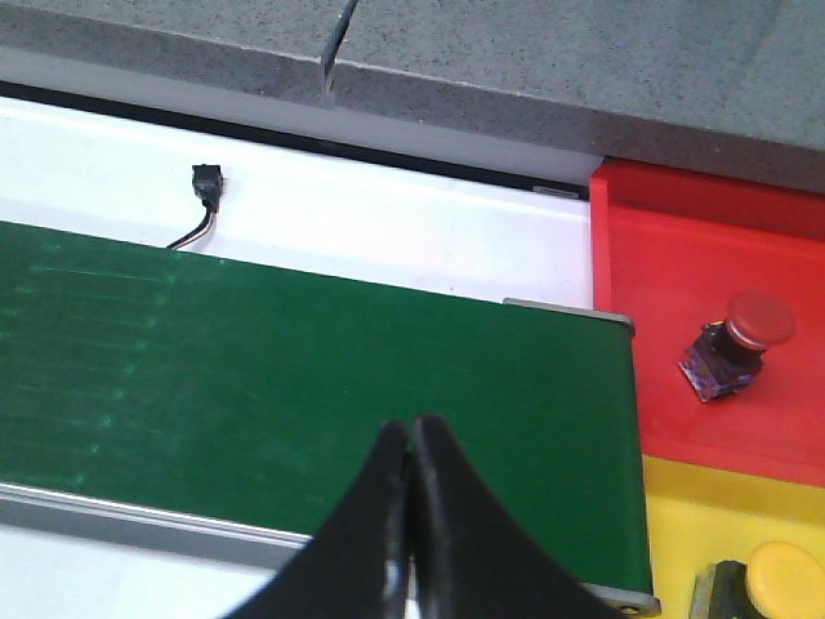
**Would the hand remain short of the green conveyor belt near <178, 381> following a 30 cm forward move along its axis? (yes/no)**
No

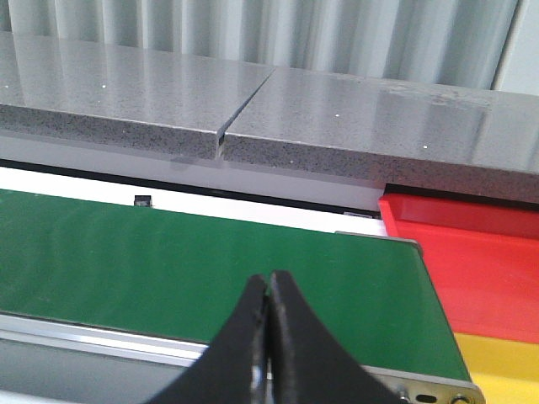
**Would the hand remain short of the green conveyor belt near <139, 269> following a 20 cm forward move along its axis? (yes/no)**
No

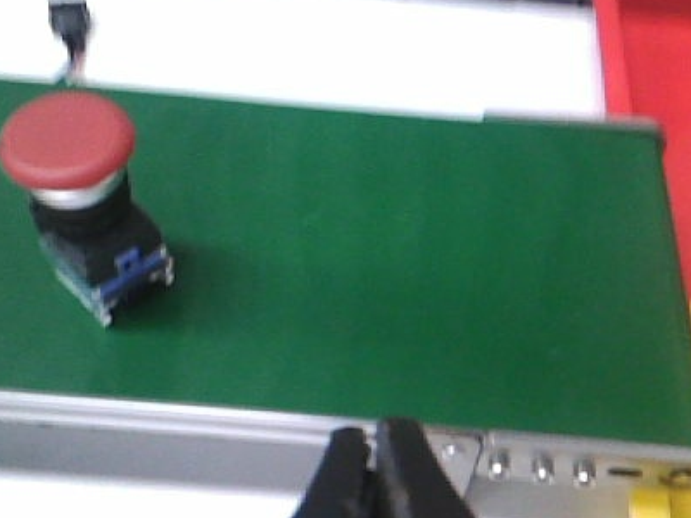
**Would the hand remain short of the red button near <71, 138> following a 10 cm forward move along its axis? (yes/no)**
Yes

